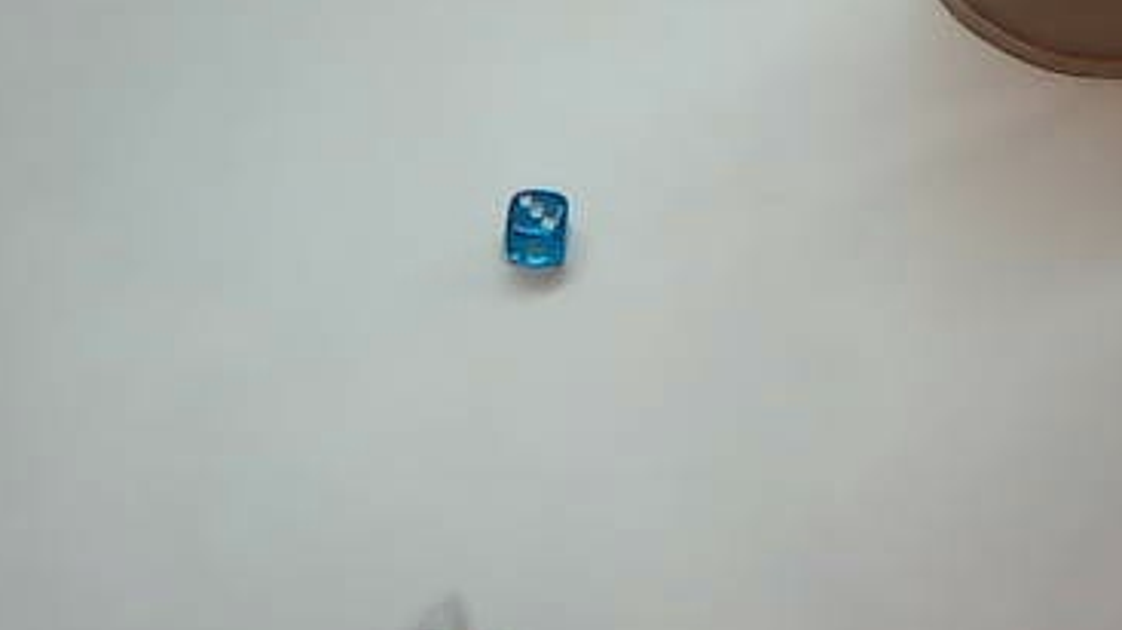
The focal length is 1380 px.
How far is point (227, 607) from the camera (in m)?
0.23
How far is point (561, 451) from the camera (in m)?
0.25
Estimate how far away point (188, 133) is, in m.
0.29
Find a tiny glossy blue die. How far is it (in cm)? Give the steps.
Position in the image: (536, 227)
Edges: (536, 191), (536, 267)
Apparent span = 267 − 191 = 76 px
Actual span ≈ 1.5 cm
Distance = focal length × actual span ÷ apparent span = 1380 × 1.5 ÷ 76 = 27.2 cm
